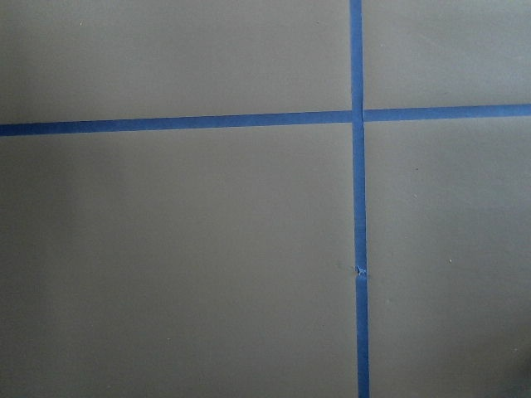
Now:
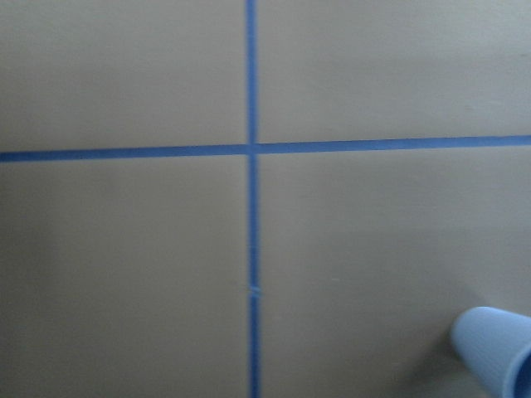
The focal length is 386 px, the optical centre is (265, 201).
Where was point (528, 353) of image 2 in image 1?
out of view
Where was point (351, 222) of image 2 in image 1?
[469, 195]
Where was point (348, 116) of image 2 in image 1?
[465, 75]
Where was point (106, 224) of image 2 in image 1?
[198, 204]
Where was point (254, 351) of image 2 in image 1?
[363, 338]
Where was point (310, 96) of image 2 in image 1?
[423, 53]
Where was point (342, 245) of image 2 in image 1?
[459, 221]
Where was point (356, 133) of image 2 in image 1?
[475, 95]
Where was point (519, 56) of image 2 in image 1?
out of view
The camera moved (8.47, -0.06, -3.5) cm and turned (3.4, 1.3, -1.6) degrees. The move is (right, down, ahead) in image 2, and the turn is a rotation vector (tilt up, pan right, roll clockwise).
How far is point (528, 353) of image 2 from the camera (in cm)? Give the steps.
Match in image 1: out of view, so can't triangulate
Depth ~ 26.8 cm
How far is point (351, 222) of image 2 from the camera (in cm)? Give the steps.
Match in image 1: (469, 195)
Lens distortion: small
Without the rotation = (469, 195) rotated by (-3.4, -1.3, 1.6) degrees = (458, 223)
Disparity in x = 458 - 351 = 107 px
Pixels from centre = 458 - 265 = 193 px
Depth = (focal length * move right - pixels from centre * move ahead) / disparity = (386 * 8.47 - 193 * (-3.5)) / 107 = (3269.42 - (-675.5)) / 107 = 3944.92 / 107 = 36.9 cm
